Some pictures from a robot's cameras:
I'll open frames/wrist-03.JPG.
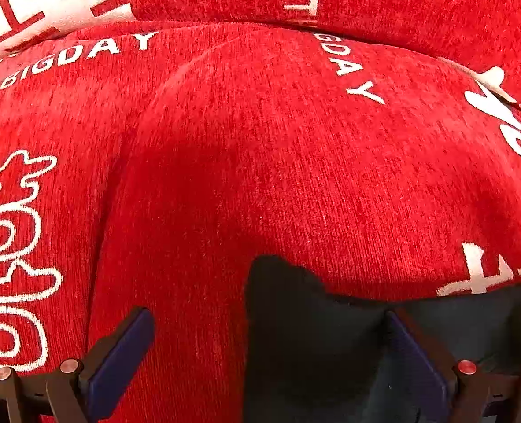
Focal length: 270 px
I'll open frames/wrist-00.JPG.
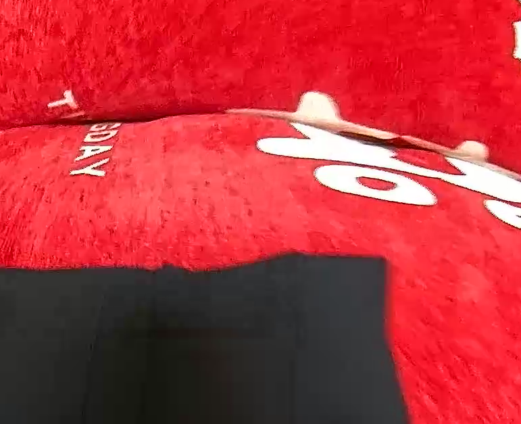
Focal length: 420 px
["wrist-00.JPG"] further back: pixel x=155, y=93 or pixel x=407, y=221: Pixel x=155, y=93.
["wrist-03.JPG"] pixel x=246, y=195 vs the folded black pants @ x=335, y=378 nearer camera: The folded black pants @ x=335, y=378.
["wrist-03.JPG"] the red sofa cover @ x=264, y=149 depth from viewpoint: 170 mm.
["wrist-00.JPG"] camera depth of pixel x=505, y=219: 382 mm.
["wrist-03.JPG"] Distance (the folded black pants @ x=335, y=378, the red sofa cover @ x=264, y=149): 136 mm.
